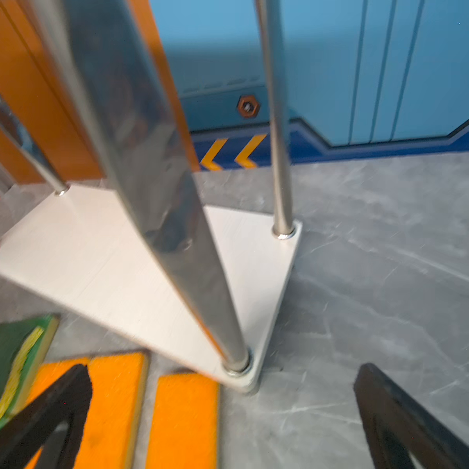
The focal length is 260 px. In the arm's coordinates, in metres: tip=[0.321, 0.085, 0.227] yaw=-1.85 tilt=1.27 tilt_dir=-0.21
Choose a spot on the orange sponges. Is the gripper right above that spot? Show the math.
Orange sponges: pixel (185, 423)
Going straight down, the gripper lands at: (275, 460)
Error right in the image ≈ -0.083 m
Error up in the image ≈ 0.027 m
Image right, in the arm's axes = (cos(yaw), sin(yaw)) = (cos(-1.85), sin(-1.85)) = (-0.276, -0.961)
Image up, in the arm's axes = (-sin(yaw), cos(yaw)) = (0.961, -0.276)
Move = error right · image right + error up · image up = -0.083 · (-0.276, -0.961) + 0.027 · (0.961, -0.276) = (0.049, 0.072) m
New position = tip + move = (0.321, 0.085) + (0.049, 0.072) = (0.370, 0.157) m
Length of the move = √(0.049² + 0.072²) = 0.087 m
Lined up (within 0.02 m)? 0.087 ≥ 0.02, so no
